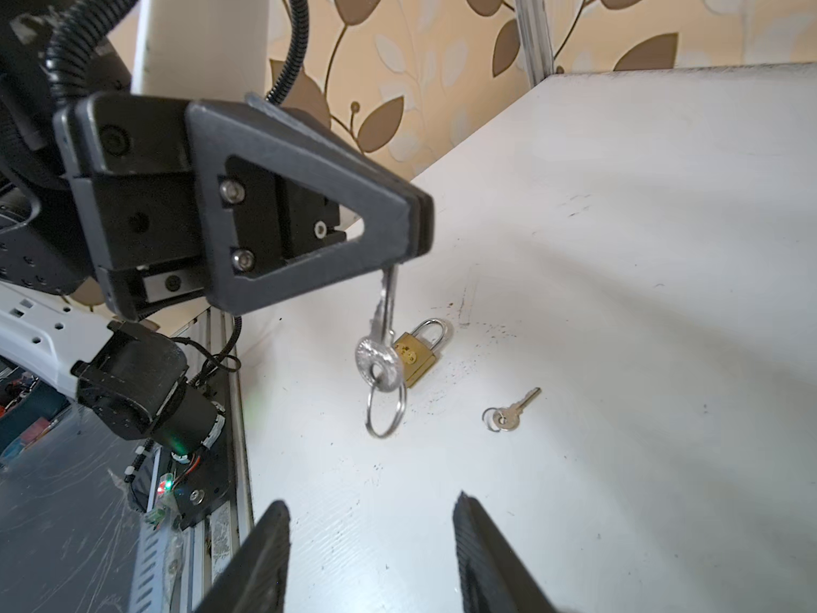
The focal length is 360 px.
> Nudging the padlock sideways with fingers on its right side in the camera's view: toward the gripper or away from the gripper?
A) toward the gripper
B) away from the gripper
A) toward the gripper
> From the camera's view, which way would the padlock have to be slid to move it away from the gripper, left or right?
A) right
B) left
A) right
